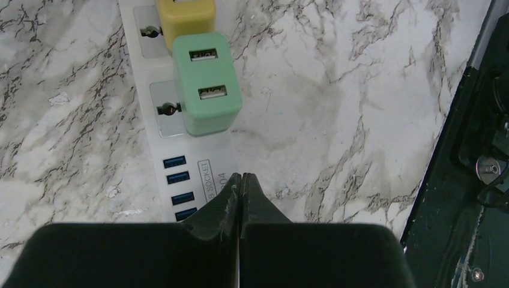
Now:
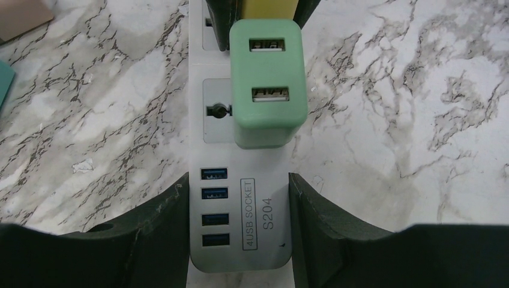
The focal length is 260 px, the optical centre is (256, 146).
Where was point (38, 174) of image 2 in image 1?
[16, 110]
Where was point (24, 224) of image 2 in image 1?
[16, 153]
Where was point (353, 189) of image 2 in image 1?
[295, 95]
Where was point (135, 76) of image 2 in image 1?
[90, 15]
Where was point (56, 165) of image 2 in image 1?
[32, 100]
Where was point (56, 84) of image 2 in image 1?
[10, 26]
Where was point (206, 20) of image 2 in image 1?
out of view
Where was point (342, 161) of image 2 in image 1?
[283, 74]
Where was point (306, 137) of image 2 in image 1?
[252, 57]
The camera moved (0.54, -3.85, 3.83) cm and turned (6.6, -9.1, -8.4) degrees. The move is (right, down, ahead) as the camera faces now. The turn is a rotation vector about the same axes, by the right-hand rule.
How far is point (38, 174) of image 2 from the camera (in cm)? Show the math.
Match in image 1: (16, 110)
Lens distortion: small
Corrected for the turn = (16, 110) rotated by (-6.6, 9.1, 8.4) degrees = (90, 115)
Shift in y = 115 − 174 = -59 px
Pixels from centre = 115 − 146 = -31 px
Depth = (focal length × move down − pixels from centre × move ahead) / shift = (260 × (-3.85) − (-31) × 3.83) / (-59) = (-1001 − (-118.73)) / (-59) = -882.27 / (-59) = 15.0 cm
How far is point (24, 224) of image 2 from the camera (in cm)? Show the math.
Match in image 1: (16, 153)
Lens distortion: small
Corrected for the turn = (16, 153) rotated by (-6.6, 9.1, 8.4) degrees = (82, 152)
Shift in y = 152 − 224 = -72 px
Pixels from centre = 152 − 146 = 6 px
Depth = (focal length × move down − pixels from centre × move ahead) / shift = (260 × (-3.85) − 6 × 3.83) / (-72) = (-1001 − 22.98) / (-72) = -1023.98 / (-72) = 14.2 cm
